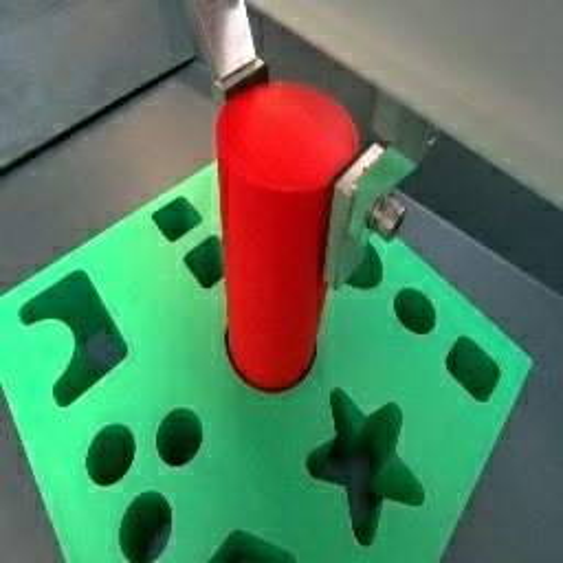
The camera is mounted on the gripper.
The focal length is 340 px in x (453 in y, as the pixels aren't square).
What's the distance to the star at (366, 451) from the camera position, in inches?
8.6 inches.
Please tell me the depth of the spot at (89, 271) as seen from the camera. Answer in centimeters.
Approximately 21.0 centimeters.
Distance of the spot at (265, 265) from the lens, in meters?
Roughly 0.126 meters.
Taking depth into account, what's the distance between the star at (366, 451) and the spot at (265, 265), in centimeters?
About 14.0 centimeters, straight-line.
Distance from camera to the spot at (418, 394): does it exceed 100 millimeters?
Yes.
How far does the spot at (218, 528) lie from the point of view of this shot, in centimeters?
14.9 centimeters from the camera.
